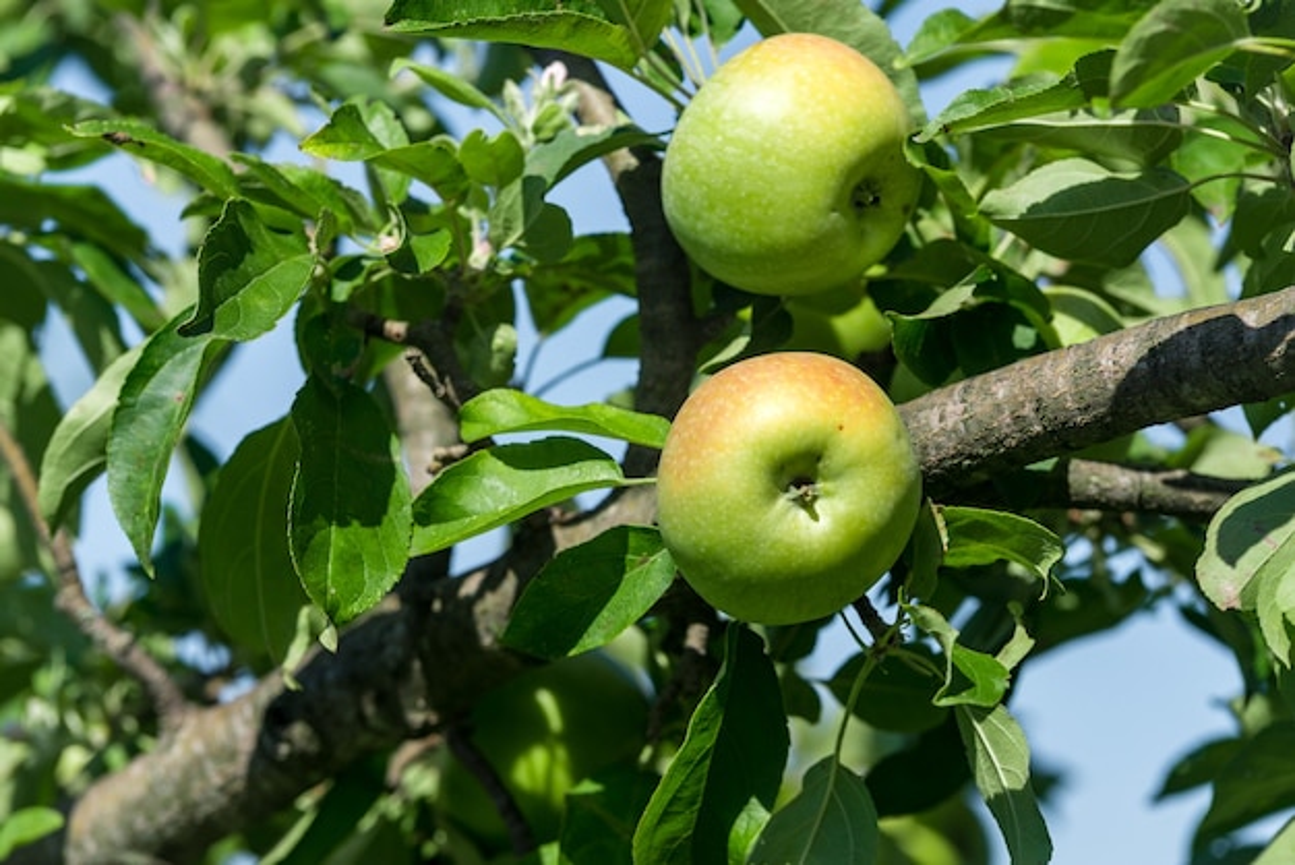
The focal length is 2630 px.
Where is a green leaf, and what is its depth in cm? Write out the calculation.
Location: (152, 431)
Endpoints: (141, 565), (183, 313)
Span in pixels = sqrt((183 - 141)^2 + (565 - 313)^2) = 255 px
Real span: about 6.9 cm
Depth = focal length * real span / span in pixels = 2630 * 6.9 / 255 = 71.2 cm
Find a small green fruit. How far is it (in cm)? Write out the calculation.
Location: (787, 487)
Endpoints: (733, 615), (840, 361)
Span in pixels = sqrt((840 - 733)^2 + (615 - 361)^2) = 276 px
Real span: about 7.0 cm
Depth = focal length * real span / span in pixels = 2630 * 7.0 / 276 = 66.7 cm
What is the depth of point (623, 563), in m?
0.721
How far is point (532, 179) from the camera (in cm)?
76.7
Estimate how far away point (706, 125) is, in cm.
73.7
